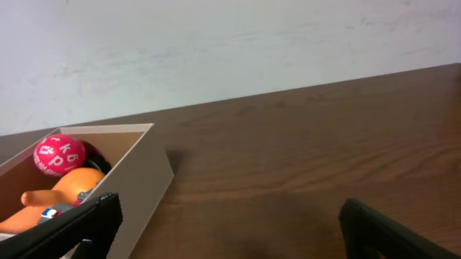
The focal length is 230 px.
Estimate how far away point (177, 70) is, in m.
0.580
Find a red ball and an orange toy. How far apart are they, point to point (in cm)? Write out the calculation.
Red ball: pixel (60, 154), depth ≈ 33.6 cm
Orange toy: pixel (79, 180), depth ≈ 32.2 cm
Difference across the image ≈ 5.2 cm
Depth difference = 33.6 − 32.2 = 1.4 cm
Distance = √(difference across the image² + depth difference²) = √(5.2² + 1.4²) = 5.4 cm
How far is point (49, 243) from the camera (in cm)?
6.2
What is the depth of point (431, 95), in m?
0.471
